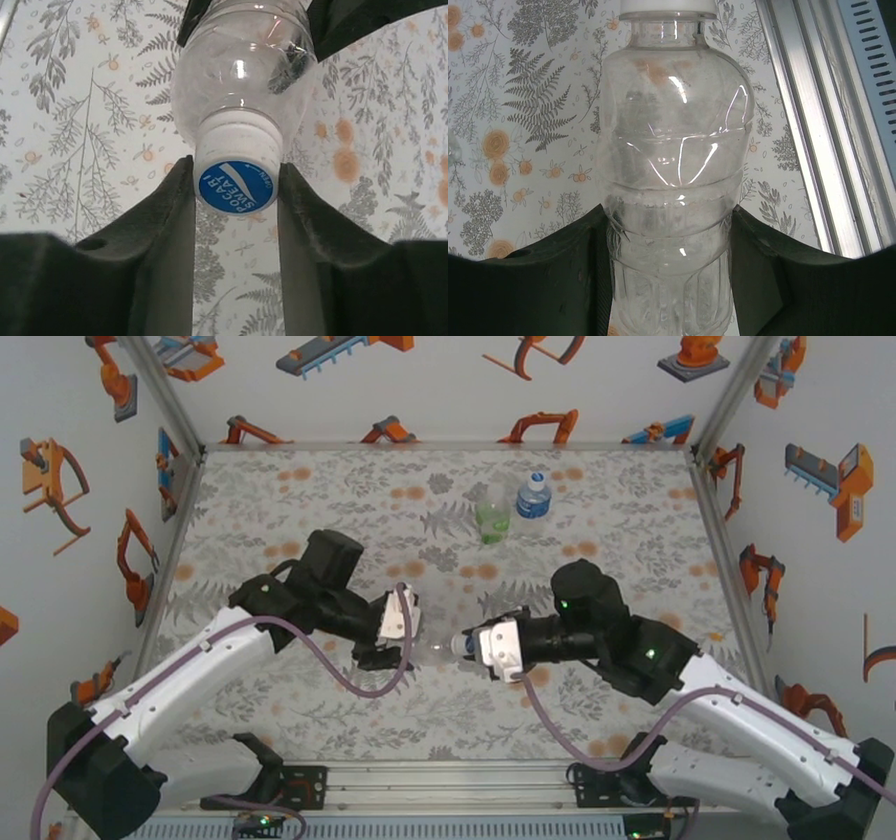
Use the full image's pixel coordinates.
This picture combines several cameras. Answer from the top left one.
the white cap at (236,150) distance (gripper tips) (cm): 2
